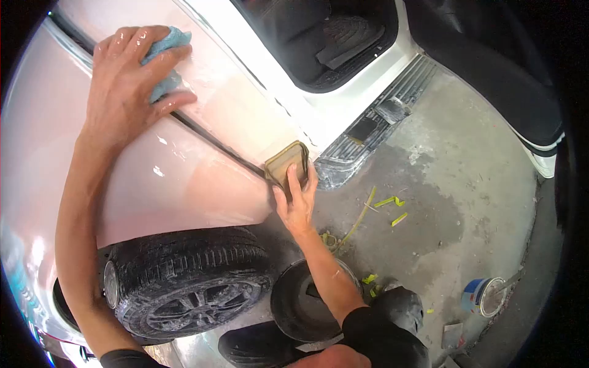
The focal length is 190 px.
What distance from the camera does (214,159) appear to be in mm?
280

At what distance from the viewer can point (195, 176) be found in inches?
10.54

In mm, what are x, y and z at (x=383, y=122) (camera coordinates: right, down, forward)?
(376, -232, 588)

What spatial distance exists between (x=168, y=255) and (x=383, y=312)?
51.5 cm

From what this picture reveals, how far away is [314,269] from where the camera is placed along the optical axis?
40.1 cm

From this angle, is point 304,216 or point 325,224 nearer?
point 304,216

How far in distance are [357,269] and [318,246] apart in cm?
50.4

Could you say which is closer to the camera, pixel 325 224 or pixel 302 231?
pixel 302 231

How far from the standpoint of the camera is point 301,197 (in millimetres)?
377

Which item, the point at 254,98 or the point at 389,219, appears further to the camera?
the point at 389,219

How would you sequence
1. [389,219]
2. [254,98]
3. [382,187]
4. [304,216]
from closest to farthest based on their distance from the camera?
1. [254,98]
2. [304,216]
3. [389,219]
4. [382,187]

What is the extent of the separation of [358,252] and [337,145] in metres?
0.503

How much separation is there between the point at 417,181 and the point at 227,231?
90.6 cm

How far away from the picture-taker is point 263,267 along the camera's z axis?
618mm

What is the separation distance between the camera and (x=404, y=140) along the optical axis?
877 millimetres

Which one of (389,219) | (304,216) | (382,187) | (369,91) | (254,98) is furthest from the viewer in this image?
(382,187)

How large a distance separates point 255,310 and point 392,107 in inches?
45.53

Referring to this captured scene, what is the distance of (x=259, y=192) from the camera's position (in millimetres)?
400

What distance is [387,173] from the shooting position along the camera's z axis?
2.886ft

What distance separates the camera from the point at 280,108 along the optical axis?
0.989ft

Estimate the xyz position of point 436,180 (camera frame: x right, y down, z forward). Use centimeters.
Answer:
(79.5, -3.0, 71.5)

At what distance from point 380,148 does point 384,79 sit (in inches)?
18.84

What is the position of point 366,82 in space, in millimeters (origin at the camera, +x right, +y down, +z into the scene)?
(288, -351, 517)
